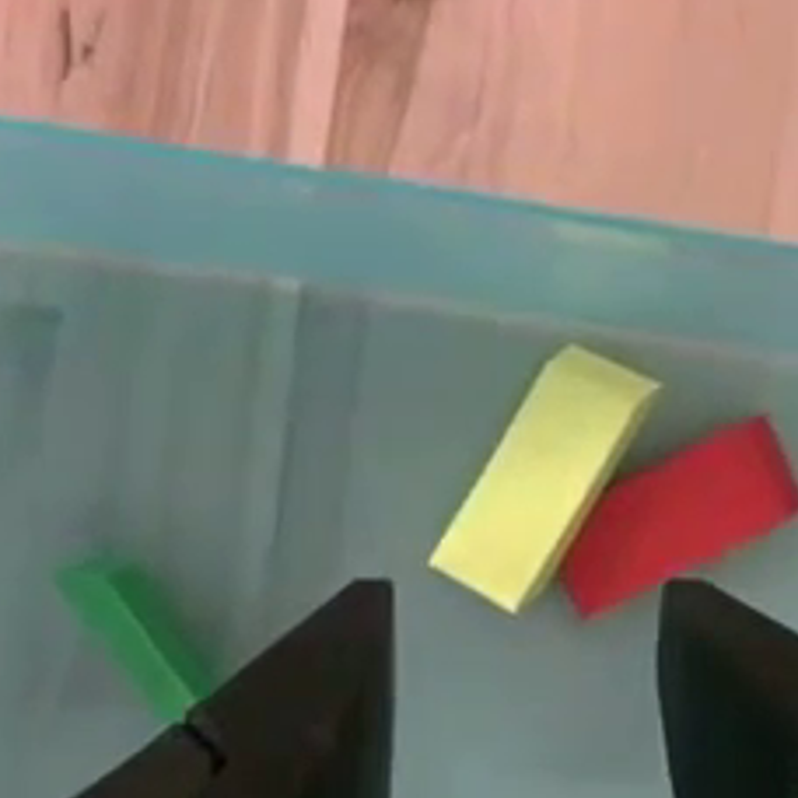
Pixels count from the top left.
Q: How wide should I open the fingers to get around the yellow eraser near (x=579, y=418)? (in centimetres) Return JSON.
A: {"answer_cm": 1.9}
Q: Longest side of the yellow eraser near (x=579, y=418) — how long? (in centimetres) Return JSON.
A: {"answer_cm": 4.9}
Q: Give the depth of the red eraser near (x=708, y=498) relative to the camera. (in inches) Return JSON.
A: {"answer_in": 8.6}
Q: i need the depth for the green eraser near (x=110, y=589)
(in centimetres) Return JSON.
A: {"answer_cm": 20.0}
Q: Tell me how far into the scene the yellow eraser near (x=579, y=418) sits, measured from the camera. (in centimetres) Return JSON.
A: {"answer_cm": 20.8}
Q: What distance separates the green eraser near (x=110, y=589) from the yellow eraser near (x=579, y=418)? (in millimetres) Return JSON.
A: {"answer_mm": 89}
